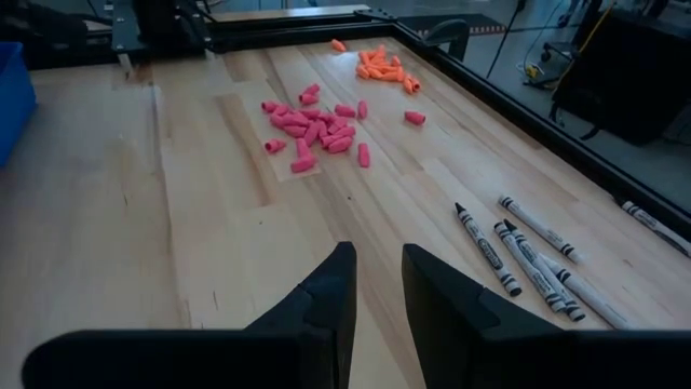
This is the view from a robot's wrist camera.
The lateral shift required before the jaws line up with the blue tray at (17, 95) is 334 millimetres to the left.
To center on the grey crayon at (502, 273), the arm must translate right.
Only counting the approach direction, the blue tray is forward of the fingertip plane by 257 millimetres.
The along-axis distance from the fingertips to the grey crayon at (502, 273) works out to 122 millimetres.
Aiming the end effector at the blue tray requires, in the camera image, a move up.
The gripper-frame vertical offset from the gripper line to the grey crayon at (502, 273) comes out to 85 millimetres down.
